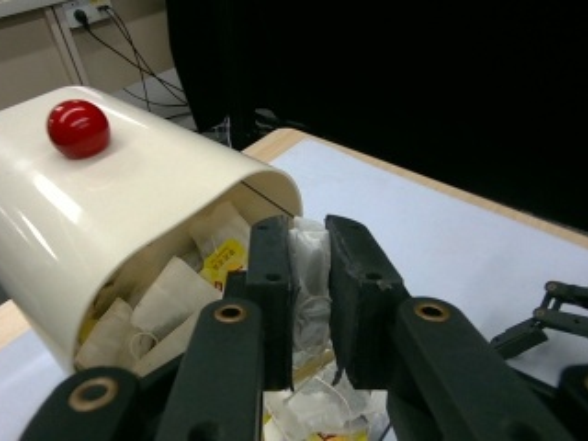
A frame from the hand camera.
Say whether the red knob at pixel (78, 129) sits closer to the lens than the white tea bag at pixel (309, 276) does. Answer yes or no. no
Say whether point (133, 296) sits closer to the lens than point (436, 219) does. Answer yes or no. yes
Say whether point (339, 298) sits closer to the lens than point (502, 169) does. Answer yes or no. yes
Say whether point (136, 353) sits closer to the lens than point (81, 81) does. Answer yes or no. yes
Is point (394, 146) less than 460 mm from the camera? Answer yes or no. no
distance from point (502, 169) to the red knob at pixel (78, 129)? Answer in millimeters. 832 mm
